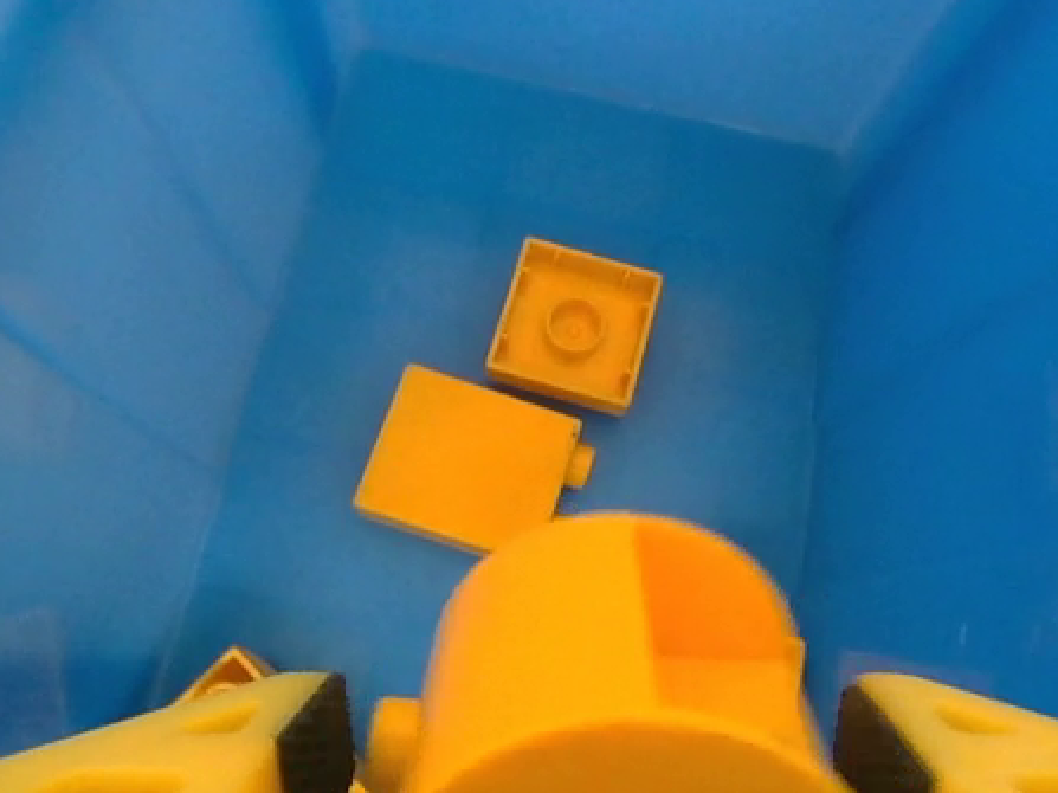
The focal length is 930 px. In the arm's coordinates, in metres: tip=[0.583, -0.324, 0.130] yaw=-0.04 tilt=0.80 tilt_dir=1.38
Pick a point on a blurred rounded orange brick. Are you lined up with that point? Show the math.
Blurred rounded orange brick: at (618, 727)
Spot straight below the gripper: (592, 718)
Error right in the image: about -0.002 m
Error up in the image: about 0.000 m
Image right, in the arm's axes = (cos(yaw), sin(yaw)) = (cos(-0.04), sin(-0.04)) = (0.999, -0.040)
Image up, in the arm's axes = (-sin(yaw), cos(yaw)) = (0.040, 0.999)
Move = error right * image right + error up * image up = -0.002 * (0.999, -0.040) + 0.000 * (0.040, 0.999) = (-0.002, 0.000) m
New position = tip + move = (0.583, -0.324) + (-0.002, 0.000) = (0.581, -0.324) m
Length of the move = sqrt((-0.002)^2 + 0.000^2) = 0.002 m
Lined up (within 0.02 m)? 0.002 < 0.02, so yes
